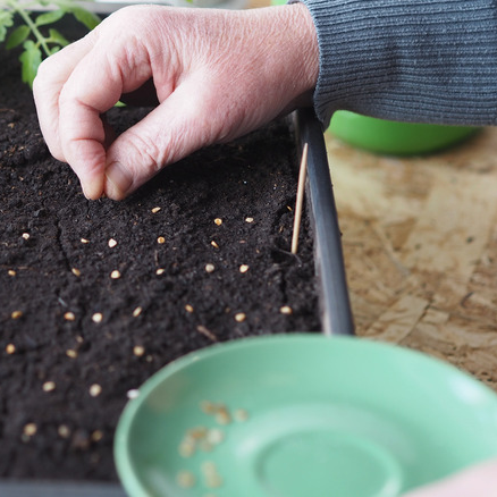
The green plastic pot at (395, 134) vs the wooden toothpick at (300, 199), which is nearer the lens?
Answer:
The wooden toothpick
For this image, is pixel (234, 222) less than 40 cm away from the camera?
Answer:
No
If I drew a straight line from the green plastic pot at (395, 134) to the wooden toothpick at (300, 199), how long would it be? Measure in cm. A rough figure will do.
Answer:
28 cm
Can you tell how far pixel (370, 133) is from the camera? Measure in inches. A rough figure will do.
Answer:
35 in
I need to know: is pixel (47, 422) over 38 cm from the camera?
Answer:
Yes
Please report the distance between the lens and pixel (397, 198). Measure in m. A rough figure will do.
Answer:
0.87 m
